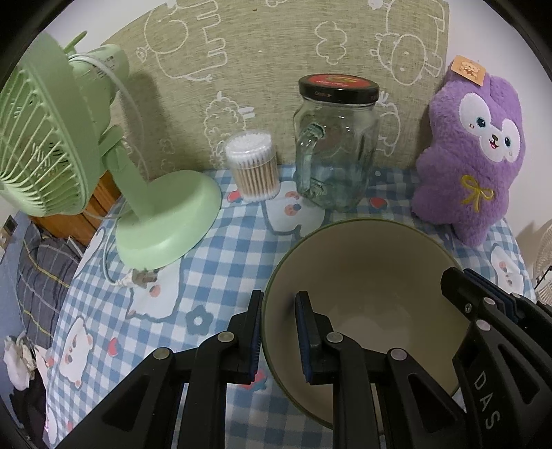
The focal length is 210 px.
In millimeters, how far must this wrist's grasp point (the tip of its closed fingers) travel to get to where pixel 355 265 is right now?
58

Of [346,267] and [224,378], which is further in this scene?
[346,267]

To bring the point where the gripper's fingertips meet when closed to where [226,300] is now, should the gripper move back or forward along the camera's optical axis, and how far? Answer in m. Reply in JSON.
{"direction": "forward", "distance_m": 0.055}

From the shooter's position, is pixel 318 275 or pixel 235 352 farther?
pixel 318 275

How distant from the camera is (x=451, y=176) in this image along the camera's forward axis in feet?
0.507

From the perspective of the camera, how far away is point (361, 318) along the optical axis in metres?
0.140

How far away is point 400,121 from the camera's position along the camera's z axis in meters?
0.204

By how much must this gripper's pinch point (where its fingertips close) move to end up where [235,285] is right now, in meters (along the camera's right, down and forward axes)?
(-0.040, 0.006, 0.063)

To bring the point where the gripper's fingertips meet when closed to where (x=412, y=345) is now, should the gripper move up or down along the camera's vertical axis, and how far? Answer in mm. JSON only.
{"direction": "down", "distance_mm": 38}

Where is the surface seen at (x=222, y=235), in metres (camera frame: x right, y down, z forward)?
(-0.062, -0.007, 0.230)

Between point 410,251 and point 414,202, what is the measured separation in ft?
0.408

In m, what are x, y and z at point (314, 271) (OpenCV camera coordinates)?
(0.023, 0.019, 0.133)

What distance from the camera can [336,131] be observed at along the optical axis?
0.153 m

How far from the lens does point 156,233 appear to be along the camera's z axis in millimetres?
220

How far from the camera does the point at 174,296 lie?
0.191 meters

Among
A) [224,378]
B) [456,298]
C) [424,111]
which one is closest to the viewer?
[224,378]

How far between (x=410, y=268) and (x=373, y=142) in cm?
12.1

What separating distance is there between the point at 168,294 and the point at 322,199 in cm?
18.9

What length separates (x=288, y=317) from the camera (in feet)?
0.375

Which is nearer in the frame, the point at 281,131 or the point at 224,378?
the point at 224,378

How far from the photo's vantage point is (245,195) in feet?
0.831

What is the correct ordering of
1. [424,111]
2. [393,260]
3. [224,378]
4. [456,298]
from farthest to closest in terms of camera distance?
[424,111] → [393,260] → [456,298] → [224,378]

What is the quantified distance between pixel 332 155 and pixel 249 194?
0.114 metres

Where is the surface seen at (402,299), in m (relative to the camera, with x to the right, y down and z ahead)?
(0.090, 0.042, 0.131)

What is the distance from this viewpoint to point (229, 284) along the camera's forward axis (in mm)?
194

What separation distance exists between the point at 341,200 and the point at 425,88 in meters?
0.187

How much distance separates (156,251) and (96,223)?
12.42 inches
